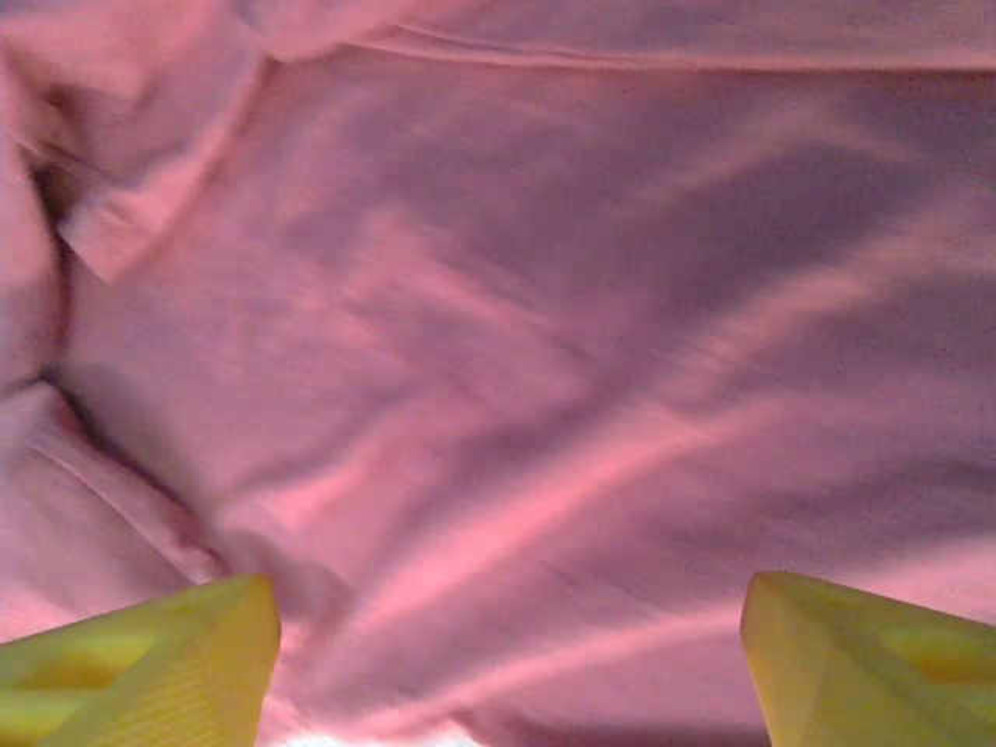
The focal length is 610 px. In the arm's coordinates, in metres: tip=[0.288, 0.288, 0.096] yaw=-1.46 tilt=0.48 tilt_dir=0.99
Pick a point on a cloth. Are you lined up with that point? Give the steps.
Cloth: pixel (506, 326)
Going straight down, the gripper lands at: (619, 458)
Offset right in the image: about -0.033 m
Offset up in the image: about 0.036 m
Image right, in the arm's axes = (cos(yaw), sin(yaw)) = (cos(-1.46), sin(-1.46)) = (0.111, -0.994)
Image up, in the arm's axes = (-sin(yaw), cos(yaw)) = (0.994, 0.111)
Move = offset right * image right + offset up * image up = -0.033 * (0.111, -0.994) + 0.036 * (0.994, 0.111) = (0.032, 0.037) m
Target = tip + move = (0.288, 0.288) + (0.032, 0.037) = (0.320, 0.325) m
Distance to move = sqrt(0.032^2 + 0.037^2) = 0.049 m
Lined up (within 0.02 m)? 0.049 >= 0.02, so no
